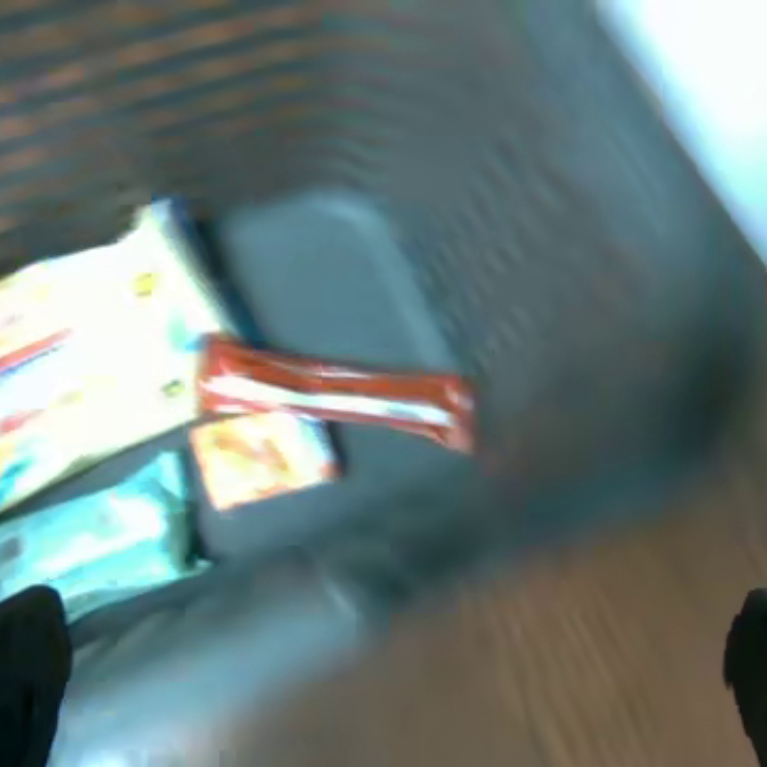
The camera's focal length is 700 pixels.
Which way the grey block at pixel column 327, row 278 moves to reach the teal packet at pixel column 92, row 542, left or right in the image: left.
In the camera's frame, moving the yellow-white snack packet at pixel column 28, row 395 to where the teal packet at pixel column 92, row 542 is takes 3.7 centimeters to the right, 8.4 centimeters down and 0.1 centimeters back.
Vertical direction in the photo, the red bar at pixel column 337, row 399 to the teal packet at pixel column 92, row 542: down.
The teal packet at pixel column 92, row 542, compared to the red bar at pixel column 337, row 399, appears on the left side in the image.
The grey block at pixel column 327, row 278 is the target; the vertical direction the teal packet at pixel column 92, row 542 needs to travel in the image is up.
